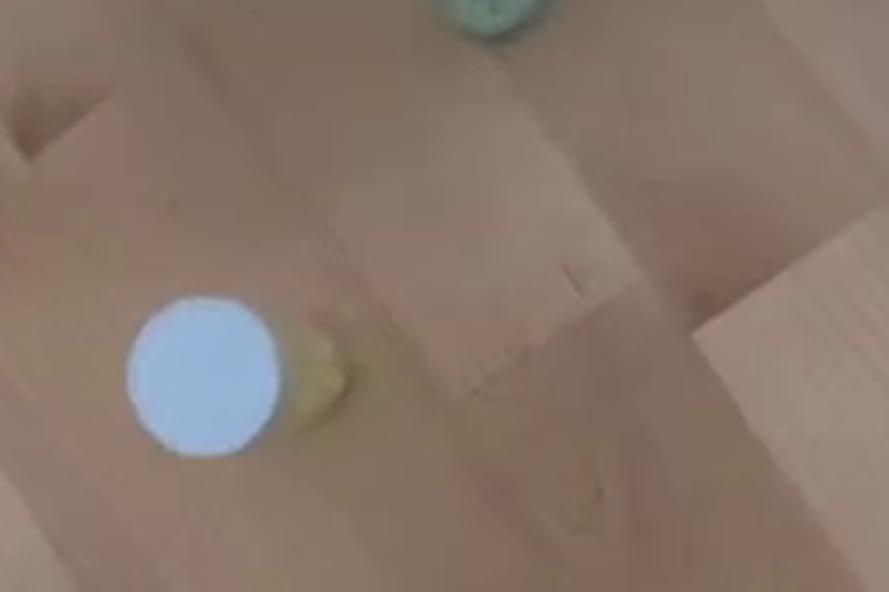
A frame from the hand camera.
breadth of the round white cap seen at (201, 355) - 2.6 centimetres.
